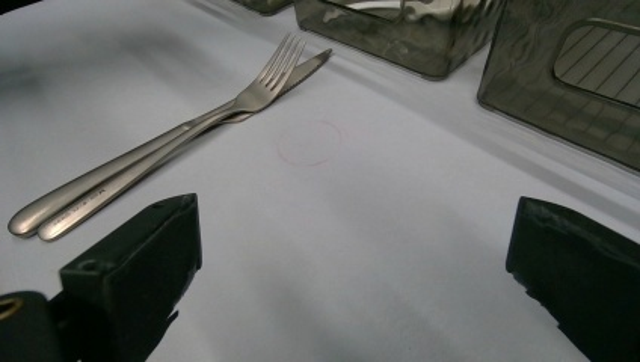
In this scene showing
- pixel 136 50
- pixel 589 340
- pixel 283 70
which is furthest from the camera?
pixel 136 50

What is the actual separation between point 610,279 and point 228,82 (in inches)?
9.69

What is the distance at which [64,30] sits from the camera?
358 millimetres

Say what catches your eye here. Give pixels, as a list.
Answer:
- faint pink ring [308, 142]

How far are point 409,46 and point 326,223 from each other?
0.14 m

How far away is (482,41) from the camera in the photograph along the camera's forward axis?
0.23m

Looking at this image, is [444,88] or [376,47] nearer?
[444,88]

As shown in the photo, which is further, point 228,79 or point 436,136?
point 228,79

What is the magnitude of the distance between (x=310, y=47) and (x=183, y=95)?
0.11 m

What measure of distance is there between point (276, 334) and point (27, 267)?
13.6cm

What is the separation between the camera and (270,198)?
174 millimetres

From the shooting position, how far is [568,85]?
0.518ft

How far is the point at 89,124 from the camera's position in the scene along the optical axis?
0.785 feet

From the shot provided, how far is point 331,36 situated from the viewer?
0.886 ft

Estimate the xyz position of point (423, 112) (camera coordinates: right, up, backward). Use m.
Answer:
(0.064, 0.042, -0.202)

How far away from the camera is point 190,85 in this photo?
0.839 feet

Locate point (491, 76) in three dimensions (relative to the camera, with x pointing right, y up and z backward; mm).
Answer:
(98, 60, -186)

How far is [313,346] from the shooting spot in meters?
0.12
